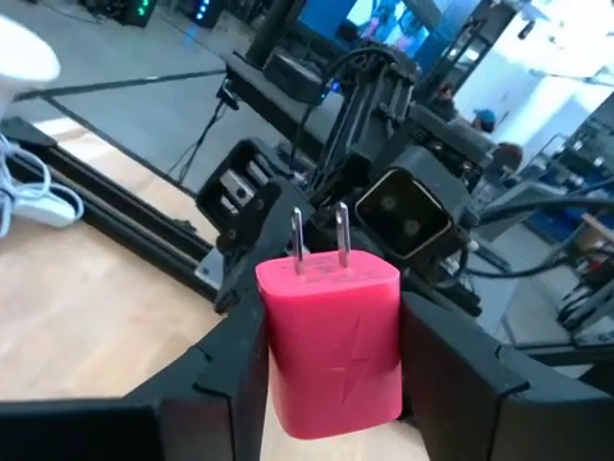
**Where along the depth axis is the pink plug-in charger near <330, 345>, counting from the camera? Answer in centimeters.**
roughly 10 centimeters

**How far does the spot at <133, 442> sit from the spot at <531, 82>? Answer in centimeters.**
roughly 554 centimeters

**How much distance separates the camera from the spot at <449, 37>? Answer in centimeters.**
roughly 116 centimeters

**Could you estimate how far the spot at <182, 21> is from the camera? Answer in centimeters.**
roughly 508 centimeters

**How far is the spot at <558, 108> from me, looking through this camera? Answer in centimeters.**
roughly 469 centimeters

**Camera-to-spot at <1, 197> range? Answer in centimeters.**
roughly 37 centimeters

**Which sits closer to the camera, the spot at <544, 64> or the spot at <133, 442>, in this frame?**
the spot at <133, 442>

**What's the camera depth reading for the spot at <531, 82>? Answer in centimeters.**
roughly 468 centimeters

